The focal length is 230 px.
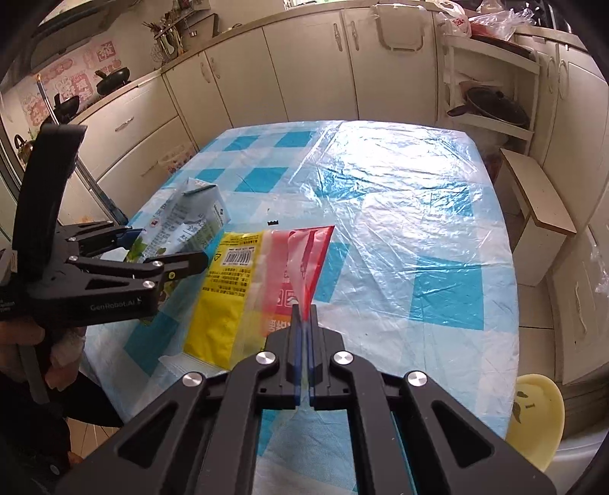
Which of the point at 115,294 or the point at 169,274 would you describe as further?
the point at 169,274

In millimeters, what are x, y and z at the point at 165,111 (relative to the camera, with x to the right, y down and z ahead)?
(-872, -900, 1067)

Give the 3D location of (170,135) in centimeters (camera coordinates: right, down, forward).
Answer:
(-84.2, -75.6, 115.4)

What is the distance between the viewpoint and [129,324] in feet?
0.588

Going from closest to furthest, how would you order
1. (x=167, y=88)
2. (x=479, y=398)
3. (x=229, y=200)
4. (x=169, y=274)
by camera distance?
(x=479, y=398) < (x=169, y=274) < (x=229, y=200) < (x=167, y=88)

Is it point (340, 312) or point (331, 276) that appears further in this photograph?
point (331, 276)

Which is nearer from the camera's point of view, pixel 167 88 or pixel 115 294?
pixel 115 294

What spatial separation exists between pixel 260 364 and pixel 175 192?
180 mm

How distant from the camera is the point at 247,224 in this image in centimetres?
23.4

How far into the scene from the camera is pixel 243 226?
233mm

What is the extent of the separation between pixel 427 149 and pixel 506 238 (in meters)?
0.168

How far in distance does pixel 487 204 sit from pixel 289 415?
253 mm

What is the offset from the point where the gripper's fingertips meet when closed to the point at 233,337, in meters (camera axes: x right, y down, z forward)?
(-0.048, 0.017, 0.014)

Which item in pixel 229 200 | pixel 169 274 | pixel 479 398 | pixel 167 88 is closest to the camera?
pixel 479 398

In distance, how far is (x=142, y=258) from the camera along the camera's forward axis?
0.159m

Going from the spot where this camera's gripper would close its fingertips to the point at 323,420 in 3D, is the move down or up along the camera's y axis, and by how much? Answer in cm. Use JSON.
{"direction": "down", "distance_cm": 5.7}

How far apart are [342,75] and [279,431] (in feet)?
3.689

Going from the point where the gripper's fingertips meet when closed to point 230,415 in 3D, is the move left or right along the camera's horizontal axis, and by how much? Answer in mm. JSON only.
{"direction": "left", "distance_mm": 21}

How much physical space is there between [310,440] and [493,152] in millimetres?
1016

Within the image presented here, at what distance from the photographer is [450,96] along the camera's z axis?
59.9 centimetres

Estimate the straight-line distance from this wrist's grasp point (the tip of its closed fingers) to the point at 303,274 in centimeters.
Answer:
2.6

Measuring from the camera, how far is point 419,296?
146mm

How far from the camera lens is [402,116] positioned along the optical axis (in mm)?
841

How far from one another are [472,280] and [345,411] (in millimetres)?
126

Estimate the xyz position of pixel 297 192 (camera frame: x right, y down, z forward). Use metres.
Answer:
(-0.008, -0.069, 0.250)

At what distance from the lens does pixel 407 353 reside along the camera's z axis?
0.405ft

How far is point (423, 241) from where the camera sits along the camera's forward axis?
0.174m
